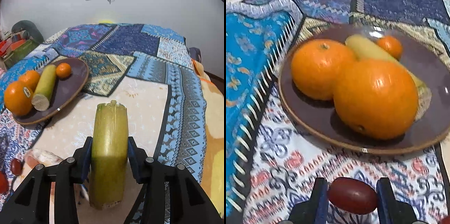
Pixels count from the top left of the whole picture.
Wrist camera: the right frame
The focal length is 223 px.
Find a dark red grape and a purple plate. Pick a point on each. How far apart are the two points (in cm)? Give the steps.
Dark red grape: pixel (352, 196), depth ≈ 11.3 cm
Purple plate: pixel (444, 98), depth ≈ 22.8 cm
Offset in the image plane ≈ 12.1 cm
Depth offset = 22.8 - 11.3 = 11.5 cm
Straight-line distance = √(offset in the image plane² + depth offset²) = √(12.1² + 11.5²) = 16.7 cm
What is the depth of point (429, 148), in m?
0.202
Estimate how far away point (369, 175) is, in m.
0.174
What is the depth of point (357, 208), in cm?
11.3
